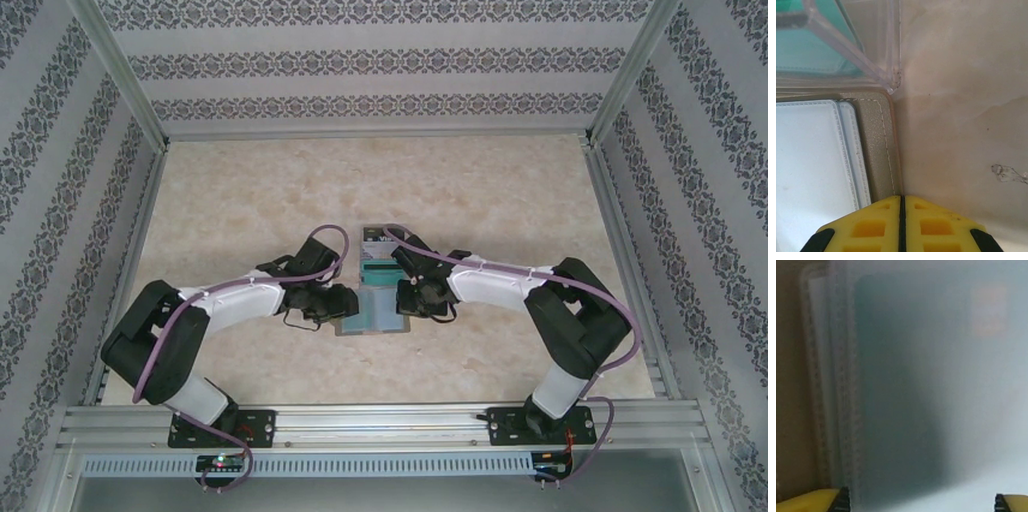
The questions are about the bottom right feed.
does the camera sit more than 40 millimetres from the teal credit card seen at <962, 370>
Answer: Yes.
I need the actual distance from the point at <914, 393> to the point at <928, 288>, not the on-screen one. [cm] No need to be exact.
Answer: 2 centimetres.
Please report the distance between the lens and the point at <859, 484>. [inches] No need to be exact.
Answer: 4 inches.
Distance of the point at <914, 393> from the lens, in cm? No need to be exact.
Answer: 9 centimetres.
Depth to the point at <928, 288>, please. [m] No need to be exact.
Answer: 0.09 metres.
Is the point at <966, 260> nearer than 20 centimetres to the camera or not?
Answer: Yes.
